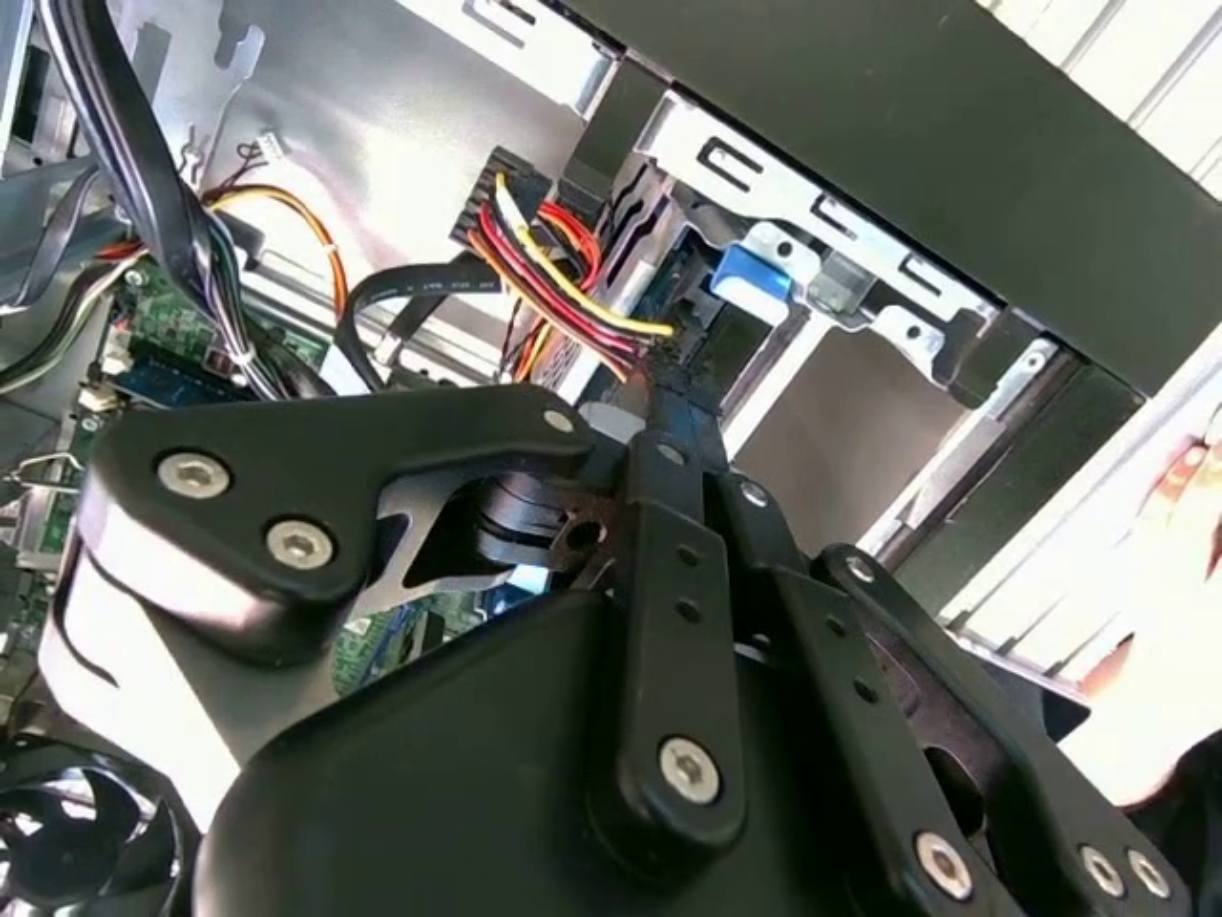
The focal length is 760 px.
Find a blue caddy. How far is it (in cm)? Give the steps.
Location: (755, 277)
Endpoints: (718, 265), (789, 304)
Size in the image = sqrt((789 - 718)**2 + (304 - 265)**2) = 81 px
Physical size ~ 1.7 cm
Depth = focal length * physical size / size in the image = 760 * 1.7 / 81 = 16.0 cm
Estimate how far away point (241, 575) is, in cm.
6.6
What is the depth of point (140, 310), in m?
0.299
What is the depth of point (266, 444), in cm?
8.0
